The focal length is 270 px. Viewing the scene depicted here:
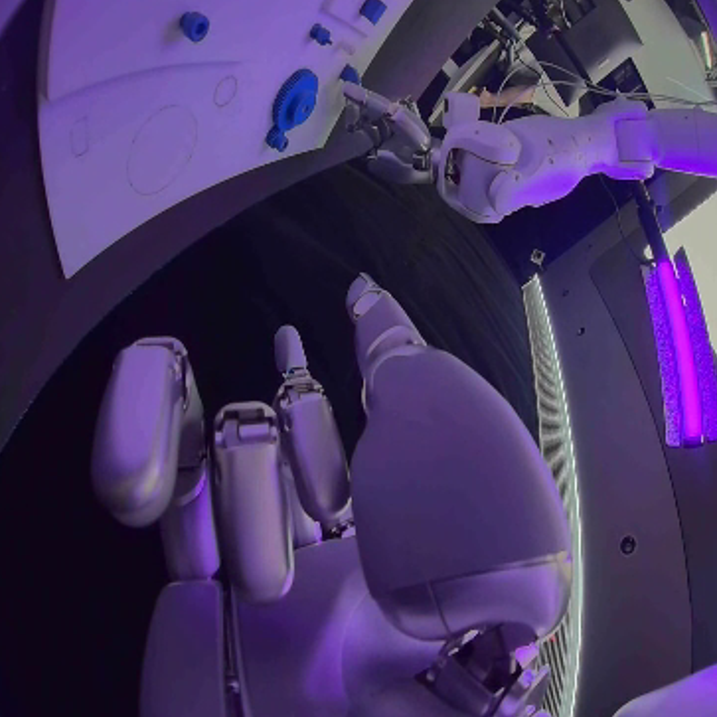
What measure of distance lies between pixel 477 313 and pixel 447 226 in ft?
1.944

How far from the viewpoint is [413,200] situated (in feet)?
5.261

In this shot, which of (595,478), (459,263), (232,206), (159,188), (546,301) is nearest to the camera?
(159,188)

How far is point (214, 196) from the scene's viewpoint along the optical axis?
27.1 cm

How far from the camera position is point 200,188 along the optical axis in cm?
22.3

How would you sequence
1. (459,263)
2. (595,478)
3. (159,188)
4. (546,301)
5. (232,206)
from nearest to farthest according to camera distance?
(159,188) → (232,206) → (595,478) → (459,263) → (546,301)

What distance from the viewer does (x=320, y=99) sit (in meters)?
0.289

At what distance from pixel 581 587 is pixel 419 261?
1579mm

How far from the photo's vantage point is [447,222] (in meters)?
1.819

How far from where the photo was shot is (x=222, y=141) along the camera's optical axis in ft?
0.666

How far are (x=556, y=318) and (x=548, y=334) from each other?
5.97 inches

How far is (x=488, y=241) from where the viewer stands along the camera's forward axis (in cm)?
236.8

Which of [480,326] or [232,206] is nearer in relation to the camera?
[232,206]

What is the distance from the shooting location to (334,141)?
0.449m

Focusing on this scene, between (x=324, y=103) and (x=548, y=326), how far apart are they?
239.7 centimetres

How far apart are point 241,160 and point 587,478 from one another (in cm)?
176.7

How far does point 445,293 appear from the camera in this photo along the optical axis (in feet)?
4.598

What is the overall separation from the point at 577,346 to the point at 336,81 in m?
2.126

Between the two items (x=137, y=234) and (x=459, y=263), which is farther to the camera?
(x=459, y=263)

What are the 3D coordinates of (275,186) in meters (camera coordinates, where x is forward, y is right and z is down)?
(0.389, -0.134, -0.223)

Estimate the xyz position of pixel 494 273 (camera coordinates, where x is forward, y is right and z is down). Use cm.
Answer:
(212.0, 118.6, -61.2)

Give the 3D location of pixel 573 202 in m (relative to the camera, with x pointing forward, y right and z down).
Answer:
(1.970, 2.109, -1.285)

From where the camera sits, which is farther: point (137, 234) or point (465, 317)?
point (465, 317)
